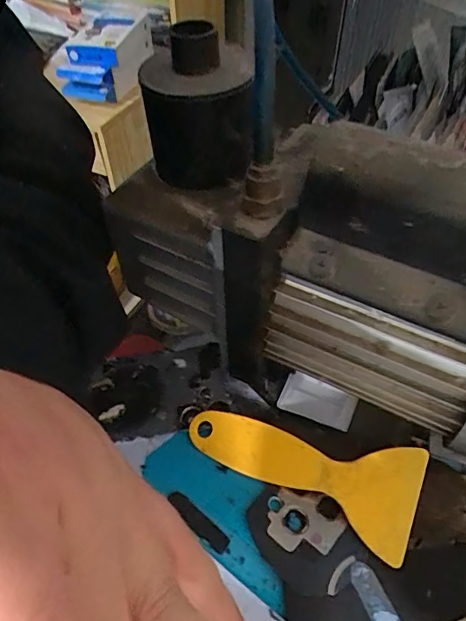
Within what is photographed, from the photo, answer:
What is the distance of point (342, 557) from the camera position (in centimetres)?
25.0

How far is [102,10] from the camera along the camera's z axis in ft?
3.918

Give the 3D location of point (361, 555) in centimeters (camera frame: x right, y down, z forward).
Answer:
(6.6, 12.5, 25.0)

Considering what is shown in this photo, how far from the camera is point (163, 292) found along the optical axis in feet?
0.964

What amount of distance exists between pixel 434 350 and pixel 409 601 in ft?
0.411

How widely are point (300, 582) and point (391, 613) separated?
44 mm

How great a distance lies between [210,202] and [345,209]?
64 millimetres

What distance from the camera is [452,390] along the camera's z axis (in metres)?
0.225

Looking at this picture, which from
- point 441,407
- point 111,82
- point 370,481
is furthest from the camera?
point 111,82

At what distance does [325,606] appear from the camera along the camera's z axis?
0.238 metres

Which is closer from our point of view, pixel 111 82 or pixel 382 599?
pixel 382 599

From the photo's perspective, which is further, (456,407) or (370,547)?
(370,547)

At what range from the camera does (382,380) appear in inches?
9.48

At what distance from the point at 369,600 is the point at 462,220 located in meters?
0.184

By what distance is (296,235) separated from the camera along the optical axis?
0.762 feet

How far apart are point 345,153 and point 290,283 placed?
0.066 metres

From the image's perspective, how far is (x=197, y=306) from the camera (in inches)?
11.16

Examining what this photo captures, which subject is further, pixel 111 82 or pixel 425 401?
pixel 111 82

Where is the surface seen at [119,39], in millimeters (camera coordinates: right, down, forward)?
(-250, -594, 1074)

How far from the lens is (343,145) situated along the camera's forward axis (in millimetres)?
210

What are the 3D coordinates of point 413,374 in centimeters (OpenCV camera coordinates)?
(8.5, 3.0, 23.0)

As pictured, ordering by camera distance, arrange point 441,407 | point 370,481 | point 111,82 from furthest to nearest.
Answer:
point 111,82, point 370,481, point 441,407

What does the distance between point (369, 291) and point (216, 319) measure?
0.310ft
